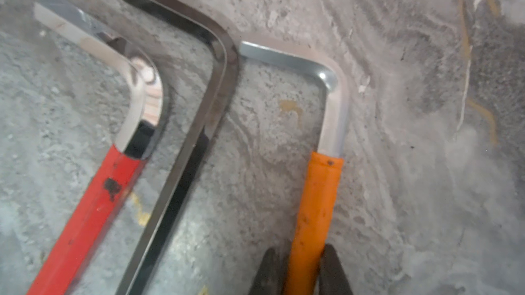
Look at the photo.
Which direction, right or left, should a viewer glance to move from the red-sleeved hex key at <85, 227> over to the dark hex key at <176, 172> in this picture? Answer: Right.
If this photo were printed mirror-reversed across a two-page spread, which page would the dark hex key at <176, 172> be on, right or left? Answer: Right.
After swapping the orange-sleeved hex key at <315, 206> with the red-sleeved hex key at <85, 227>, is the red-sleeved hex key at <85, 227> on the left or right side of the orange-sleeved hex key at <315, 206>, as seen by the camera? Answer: Right.
